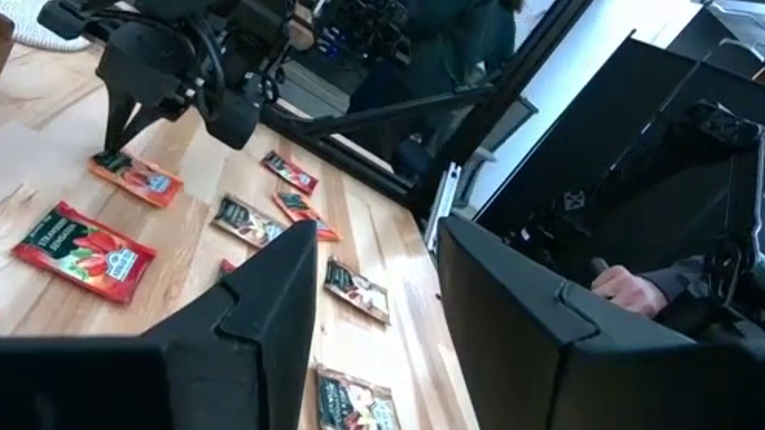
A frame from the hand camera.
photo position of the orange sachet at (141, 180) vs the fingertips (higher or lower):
Higher
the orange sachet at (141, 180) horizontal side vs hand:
Left
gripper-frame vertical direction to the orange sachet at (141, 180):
Down
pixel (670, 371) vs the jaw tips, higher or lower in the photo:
Lower
